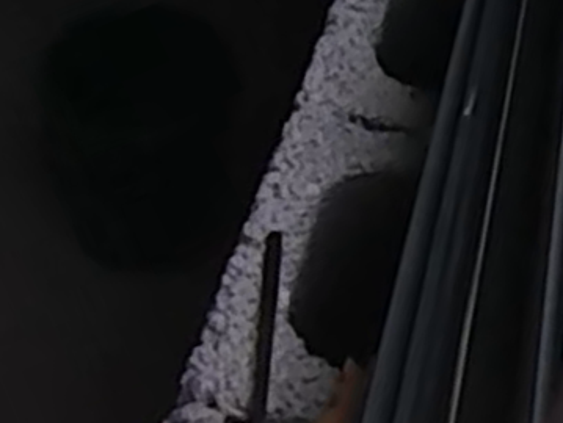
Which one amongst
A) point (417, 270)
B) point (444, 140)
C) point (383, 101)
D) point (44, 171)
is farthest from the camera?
point (44, 171)

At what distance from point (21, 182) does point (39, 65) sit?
19.8 cm

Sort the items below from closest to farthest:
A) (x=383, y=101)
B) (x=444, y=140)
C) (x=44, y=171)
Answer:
(x=444, y=140), (x=383, y=101), (x=44, y=171)

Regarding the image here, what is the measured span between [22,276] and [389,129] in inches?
53.43

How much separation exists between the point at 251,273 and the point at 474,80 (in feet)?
0.510

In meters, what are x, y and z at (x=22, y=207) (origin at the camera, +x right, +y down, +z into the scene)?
(-0.420, -0.007, 1.770)

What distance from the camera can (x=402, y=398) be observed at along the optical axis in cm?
40.8

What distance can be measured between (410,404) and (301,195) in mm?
153

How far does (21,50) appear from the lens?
5.524ft

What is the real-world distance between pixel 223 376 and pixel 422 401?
90mm

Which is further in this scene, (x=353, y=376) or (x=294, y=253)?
(x=294, y=253)

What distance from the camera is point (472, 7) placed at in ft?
1.884

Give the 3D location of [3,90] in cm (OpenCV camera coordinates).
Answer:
(-43.5, -19.1, 170.1)

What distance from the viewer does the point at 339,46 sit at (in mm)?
606

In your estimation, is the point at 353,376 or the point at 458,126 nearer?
the point at 353,376

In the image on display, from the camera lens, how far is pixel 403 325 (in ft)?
1.404

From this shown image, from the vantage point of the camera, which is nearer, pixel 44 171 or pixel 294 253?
pixel 294 253

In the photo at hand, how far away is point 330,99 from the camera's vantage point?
0.580 metres

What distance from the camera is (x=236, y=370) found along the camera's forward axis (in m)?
0.460

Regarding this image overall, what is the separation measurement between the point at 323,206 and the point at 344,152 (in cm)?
3.1

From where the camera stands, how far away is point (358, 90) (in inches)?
23.08

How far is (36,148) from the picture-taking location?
1727 millimetres

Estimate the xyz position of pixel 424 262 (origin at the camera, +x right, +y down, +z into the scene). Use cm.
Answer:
(6.0, 2.2, 45.2)
